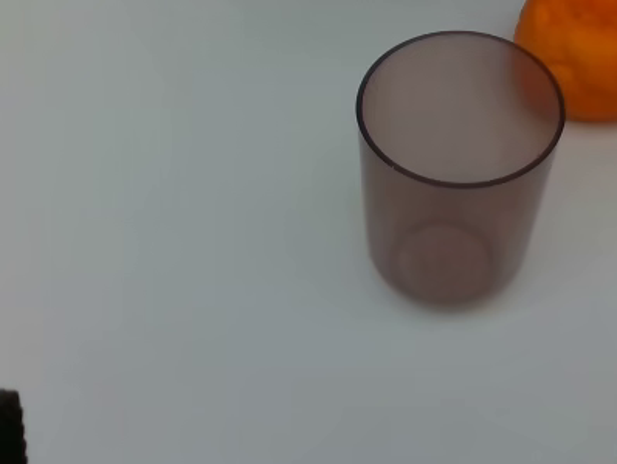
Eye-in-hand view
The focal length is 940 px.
The width of the mauve cup is 0.067 meters.
The depth of the mauve cup is 0.377 meters.
